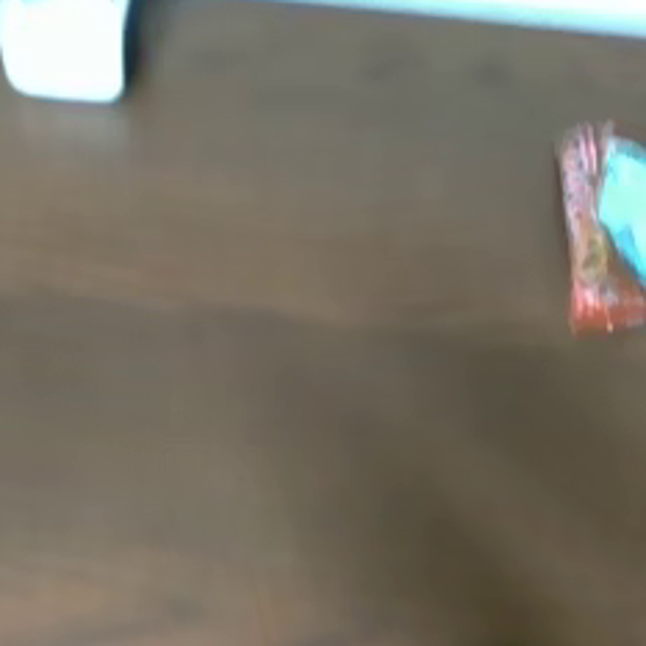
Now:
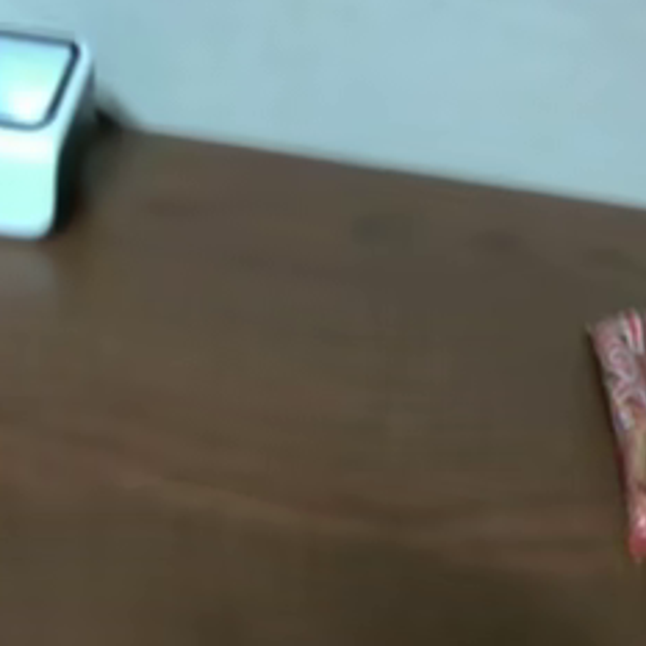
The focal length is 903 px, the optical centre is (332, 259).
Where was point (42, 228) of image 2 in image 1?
[115, 95]
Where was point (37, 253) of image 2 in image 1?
[111, 112]
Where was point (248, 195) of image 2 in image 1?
[276, 46]
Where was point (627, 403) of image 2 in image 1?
[577, 214]
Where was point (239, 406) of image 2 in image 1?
[281, 231]
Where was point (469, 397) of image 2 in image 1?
[456, 214]
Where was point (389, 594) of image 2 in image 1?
[393, 361]
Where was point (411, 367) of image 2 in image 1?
[412, 192]
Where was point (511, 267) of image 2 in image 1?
[496, 99]
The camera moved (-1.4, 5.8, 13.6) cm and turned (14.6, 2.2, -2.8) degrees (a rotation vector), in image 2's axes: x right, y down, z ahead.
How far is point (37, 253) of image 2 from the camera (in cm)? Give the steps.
Match in image 1: (111, 112)
Lens distortion: small
Corrected for the turn = (111, 112) rotated by (-14.6, -2.2, 2.8) degrees = (78, 332)
Disparity in y = 332 - 253 = 79 px
Pixels from centre = 332 - 259 = 73 px
Depth = (focal length * move down - pixels from centre * move ahead) / disparity = (903 * 5.8 - 73 * 13.6) / 79 = (5237.4 - 992.8) / 79 = 4244.6 / 79 = 53.7 cm
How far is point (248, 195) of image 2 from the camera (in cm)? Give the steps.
Match in image 1: (276, 46)
Lens distortion: small
Corrected for the turn = (276, 46) rotated by (-14.6, -2.2, 2.8) degrees = (248, 276)
Disparity in y = 276 - 195 = 81 px
Pixels from centre = 276 - 259 = 17 px
Depth = (focal length * move down - pixels from centre * move ahead) / disparity = (903 * 5.8 - 17 * 13.6) / 81 = (5237.4 - 231.2) / 81 = 5006.2 / 81 = 61.8 cm
